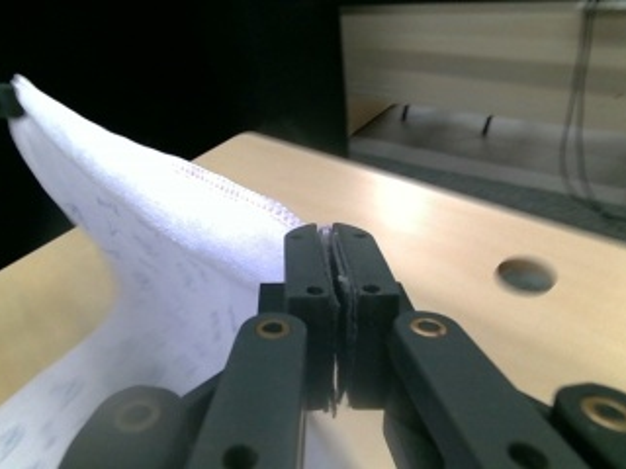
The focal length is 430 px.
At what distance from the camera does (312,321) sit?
0.078 meters

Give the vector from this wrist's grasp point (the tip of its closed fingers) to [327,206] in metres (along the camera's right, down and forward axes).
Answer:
(0.017, -0.044, 0.449)

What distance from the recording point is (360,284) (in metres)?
0.081

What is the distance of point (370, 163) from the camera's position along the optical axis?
190.2 centimetres

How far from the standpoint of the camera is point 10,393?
405 mm

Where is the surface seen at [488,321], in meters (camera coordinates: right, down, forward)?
(0.152, 0.076, 0.381)

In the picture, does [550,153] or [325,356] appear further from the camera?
[550,153]

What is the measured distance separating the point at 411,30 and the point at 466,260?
1.351m

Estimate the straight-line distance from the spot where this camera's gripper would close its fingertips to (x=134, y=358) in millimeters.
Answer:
365

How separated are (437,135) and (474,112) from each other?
42.2 cm

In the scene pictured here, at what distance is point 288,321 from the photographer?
71 millimetres

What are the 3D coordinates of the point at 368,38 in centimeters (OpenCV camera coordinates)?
(21.5, -76.8, 167.1)

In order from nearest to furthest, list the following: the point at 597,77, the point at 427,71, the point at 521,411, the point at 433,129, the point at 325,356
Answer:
the point at 521,411, the point at 325,356, the point at 597,77, the point at 427,71, the point at 433,129

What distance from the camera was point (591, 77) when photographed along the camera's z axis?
127.2 centimetres

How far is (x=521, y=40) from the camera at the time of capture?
133.3cm

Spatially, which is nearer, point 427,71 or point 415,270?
point 415,270

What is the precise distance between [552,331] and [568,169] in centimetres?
148.1

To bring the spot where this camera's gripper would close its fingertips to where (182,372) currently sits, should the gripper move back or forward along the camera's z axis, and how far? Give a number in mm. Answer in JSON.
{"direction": "forward", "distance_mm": 272}

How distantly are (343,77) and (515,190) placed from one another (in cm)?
74.2

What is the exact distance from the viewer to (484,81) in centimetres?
148.1

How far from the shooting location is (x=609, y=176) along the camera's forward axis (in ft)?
5.051

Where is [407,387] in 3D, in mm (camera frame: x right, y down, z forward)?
(14, 23, 64)

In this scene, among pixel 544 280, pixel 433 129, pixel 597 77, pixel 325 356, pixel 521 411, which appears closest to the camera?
pixel 521 411

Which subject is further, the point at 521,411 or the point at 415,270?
the point at 415,270

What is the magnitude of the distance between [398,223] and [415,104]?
1.341 m

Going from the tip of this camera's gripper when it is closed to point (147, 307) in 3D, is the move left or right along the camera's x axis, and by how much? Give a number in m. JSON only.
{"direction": "left", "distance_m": 0.185}

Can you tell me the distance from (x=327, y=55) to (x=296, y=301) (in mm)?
1433
